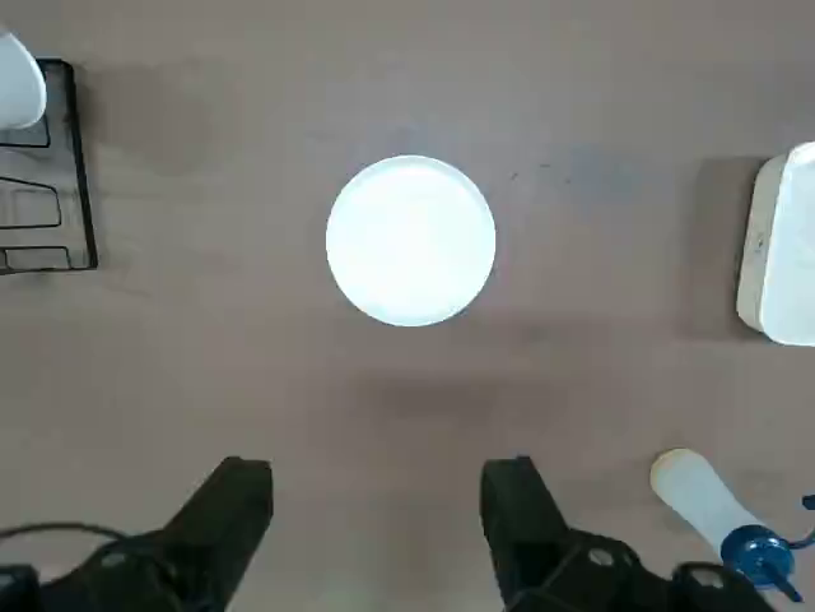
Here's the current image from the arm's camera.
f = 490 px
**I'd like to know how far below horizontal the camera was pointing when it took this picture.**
80 degrees.

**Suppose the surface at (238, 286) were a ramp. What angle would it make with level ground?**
0 degrees.

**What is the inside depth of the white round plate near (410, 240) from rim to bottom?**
1.9 centimetres.

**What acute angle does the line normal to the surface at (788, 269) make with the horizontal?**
89 degrees.

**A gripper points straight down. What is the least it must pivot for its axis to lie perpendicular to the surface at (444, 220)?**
14 degrees.

